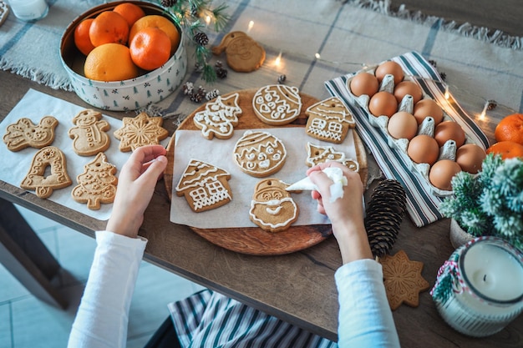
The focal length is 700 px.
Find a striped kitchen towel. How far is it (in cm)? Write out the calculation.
Pixel: (393, 157)
Edges: (392, 58), (427, 224)
Size in the image = √((427 - 392)² + (224 - 58)²) = 170 px
True size ≈ 26.8 cm
Distance = focal length × true size / size in the image = 700 × 26.8 / 170 = 110.4 cm
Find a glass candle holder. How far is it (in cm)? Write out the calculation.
Pixel: (480, 287)
Edges: (459, 331), (503, 240)
Size in the image = √((503 - 459)² + (331 - 240)²) = 101 px
True size ≈ 12.9 cm
Distance = focal length × true size / size in the image = 700 × 12.9 / 101 = 89.4 cm
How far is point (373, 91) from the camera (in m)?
1.129
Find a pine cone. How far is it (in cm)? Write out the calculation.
Pixel: (384, 216)
Edges: (378, 256), (391, 179)
Size in the image = √((391 - 378)² + (256 - 179)²) = 78 px
True size ≈ 11.2 cm
Distance = focal length × true size / size in the image = 700 × 11.2 / 78 = 100.5 cm
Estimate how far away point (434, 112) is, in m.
1.081
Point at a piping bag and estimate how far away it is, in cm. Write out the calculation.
Pixel: (333, 187)
Edges: (286, 189), (346, 181)
Size in the image = √((346 - 286)² + (189 - 181)²) = 61 px
True size ≈ 8.7 cm
Distance = focal length × true size / size in the image = 700 × 8.7 / 61 = 99.8 cm
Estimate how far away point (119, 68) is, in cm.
111.0
